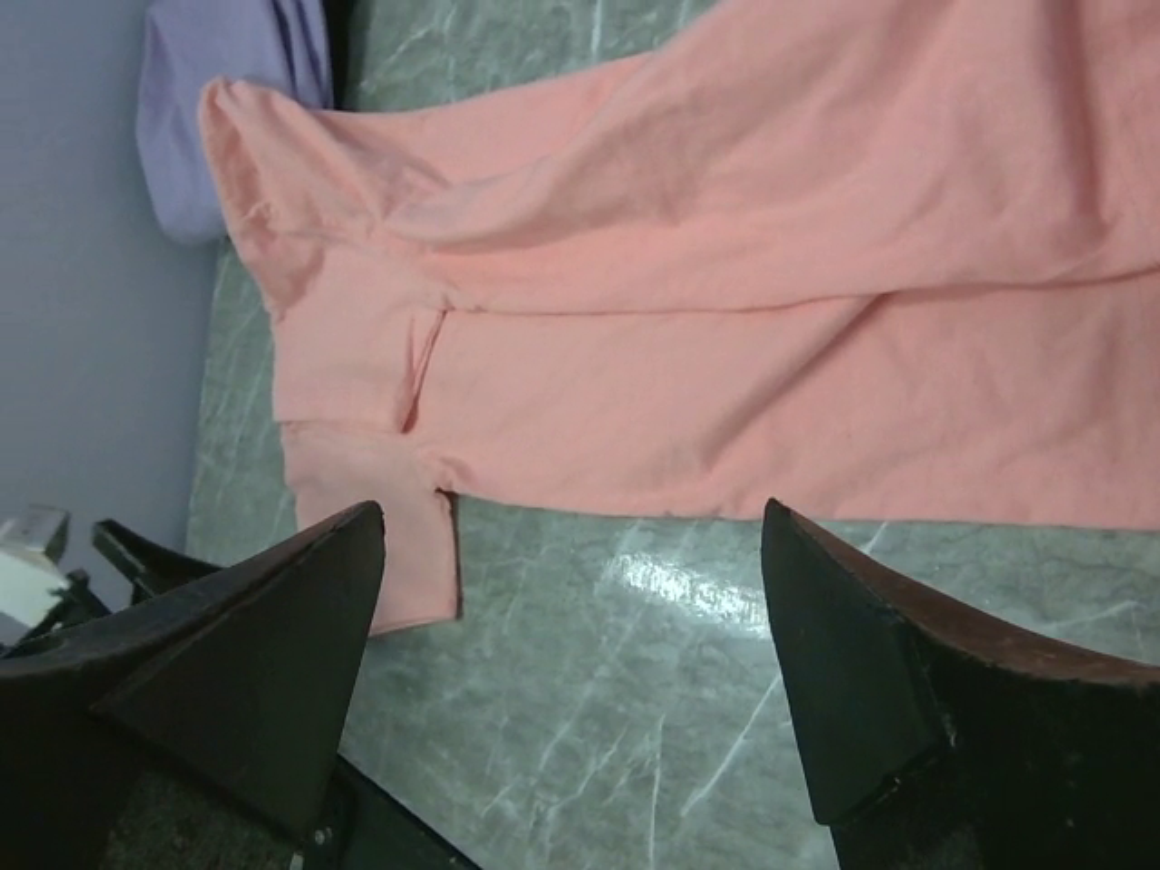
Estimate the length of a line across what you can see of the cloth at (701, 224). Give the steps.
Physical size ≈ 22.3 cm
Edge pixels: (676, 36), (740, 516)
Size in pixels = √((740 − 676)² + (516 − 36)²) = 484 px
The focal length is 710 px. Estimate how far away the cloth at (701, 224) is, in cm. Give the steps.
Distance from the camera = focal length × physical size / size in pixels = 710 × 22.3 / 484 = 32.7 cm
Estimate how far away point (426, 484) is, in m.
0.491
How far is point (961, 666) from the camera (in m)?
0.067
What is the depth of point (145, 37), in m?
0.673
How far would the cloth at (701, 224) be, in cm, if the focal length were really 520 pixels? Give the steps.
Distance from the camera = focal length × physical size / size in pixels = 520 × 22.3 / 484 = 24.0 cm
